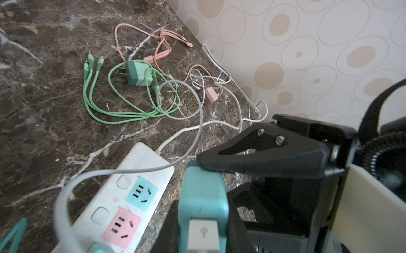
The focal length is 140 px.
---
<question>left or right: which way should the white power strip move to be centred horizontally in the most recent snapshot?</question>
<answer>right</answer>
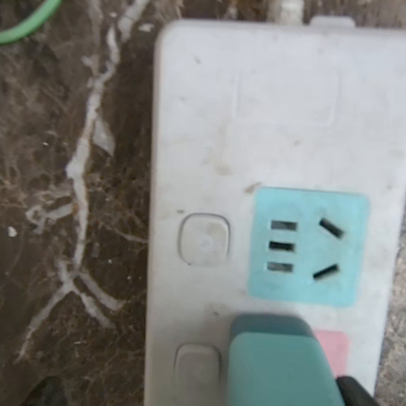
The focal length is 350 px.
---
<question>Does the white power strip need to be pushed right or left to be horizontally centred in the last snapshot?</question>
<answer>left</answer>
